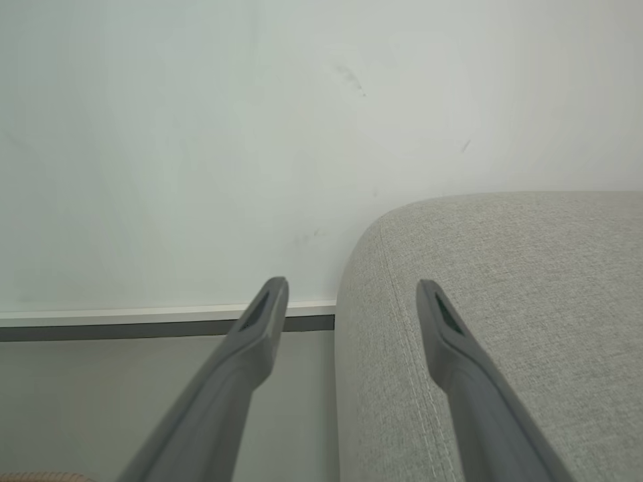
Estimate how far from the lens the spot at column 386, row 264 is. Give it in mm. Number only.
262
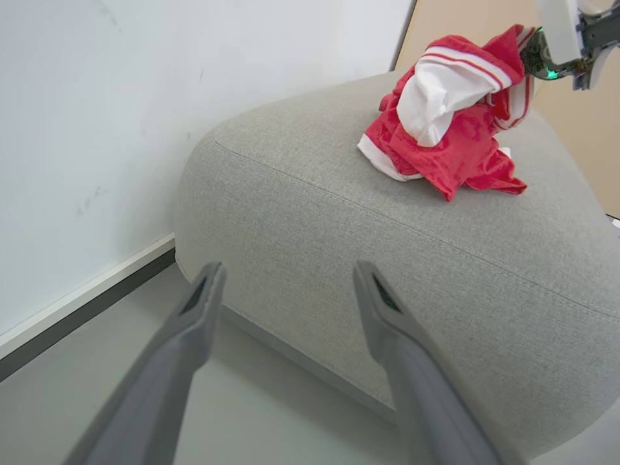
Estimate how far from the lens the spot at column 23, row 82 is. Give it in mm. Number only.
289
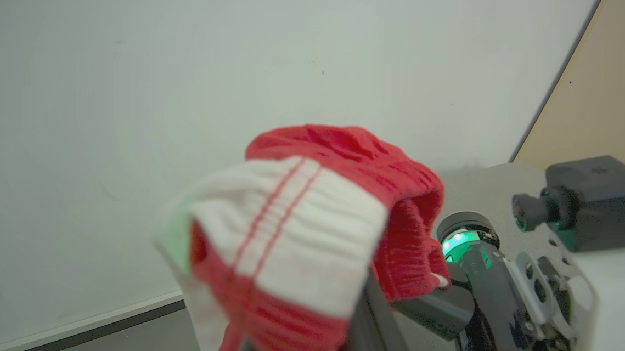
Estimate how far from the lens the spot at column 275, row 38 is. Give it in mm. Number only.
495
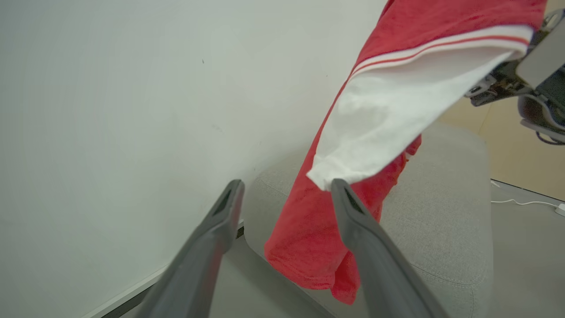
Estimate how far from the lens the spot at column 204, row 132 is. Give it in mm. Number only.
565
